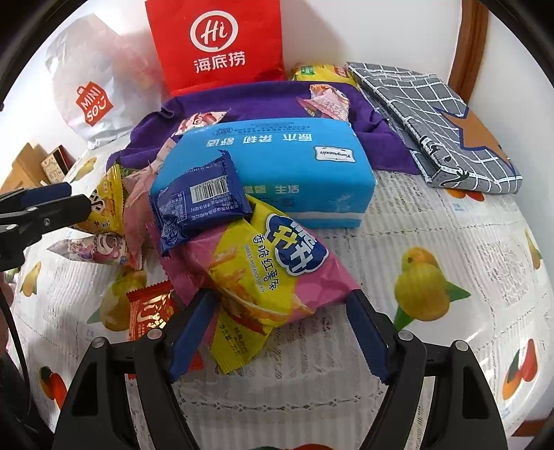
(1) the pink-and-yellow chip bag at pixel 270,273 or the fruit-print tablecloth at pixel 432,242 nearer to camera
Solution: the pink-and-yellow chip bag
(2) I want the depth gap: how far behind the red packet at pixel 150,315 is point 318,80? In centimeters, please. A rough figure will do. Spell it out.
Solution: twenty centimetres
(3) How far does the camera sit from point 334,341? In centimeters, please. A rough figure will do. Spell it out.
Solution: twelve centimetres
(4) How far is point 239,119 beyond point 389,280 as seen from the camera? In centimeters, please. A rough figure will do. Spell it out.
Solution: fourteen centimetres
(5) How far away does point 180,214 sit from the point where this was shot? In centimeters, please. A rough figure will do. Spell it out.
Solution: ten centimetres
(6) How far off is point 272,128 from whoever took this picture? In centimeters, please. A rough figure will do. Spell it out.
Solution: fifteen centimetres
